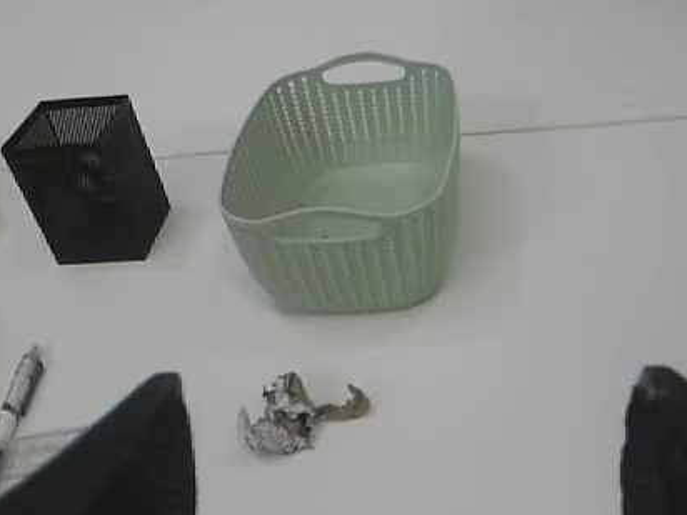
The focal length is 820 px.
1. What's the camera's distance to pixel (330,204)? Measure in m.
0.659 m
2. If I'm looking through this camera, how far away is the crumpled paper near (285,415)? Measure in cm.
48.4 cm
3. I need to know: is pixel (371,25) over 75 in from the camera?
no
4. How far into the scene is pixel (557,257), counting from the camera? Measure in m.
0.564 m
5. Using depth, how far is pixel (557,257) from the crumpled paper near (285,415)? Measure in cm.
21.9 cm
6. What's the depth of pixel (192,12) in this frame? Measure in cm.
103.0 cm
